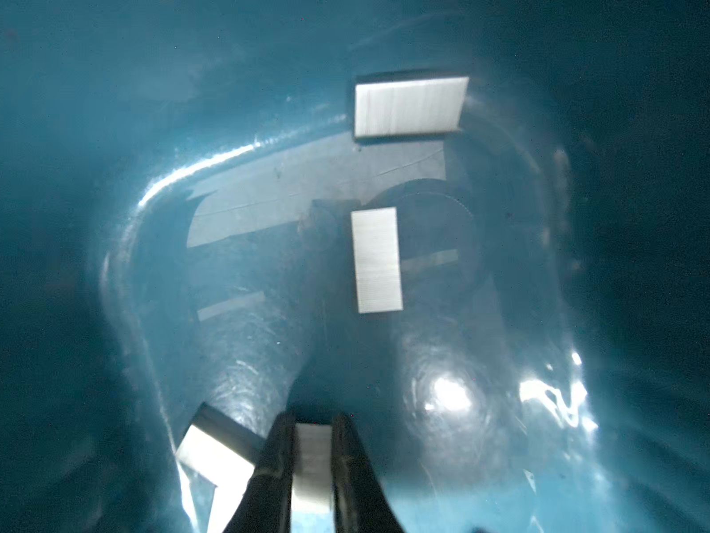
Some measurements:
Camera-to-pixel (234,150) range? Report lengths in mm.
80 millimeters

Distance of the staple strip at pixel (311,466) relative to pixel (231,303)? Report lengths in mm.
51 millimeters

does the staple strip at pixel (311,466) exceed 50 millimeters in distance from the camera
Reply YES or NO.
YES

